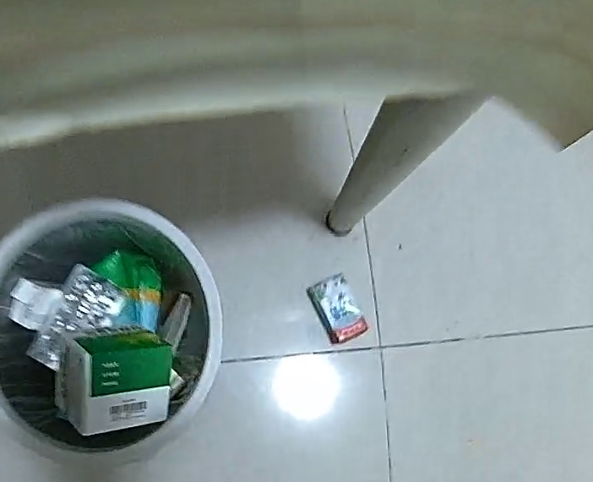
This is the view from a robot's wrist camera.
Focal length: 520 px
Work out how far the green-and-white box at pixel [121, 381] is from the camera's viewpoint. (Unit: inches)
17.6 in
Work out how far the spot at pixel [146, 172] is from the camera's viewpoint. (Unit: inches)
29.9 in
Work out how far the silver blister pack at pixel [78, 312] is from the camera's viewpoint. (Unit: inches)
20.1 in
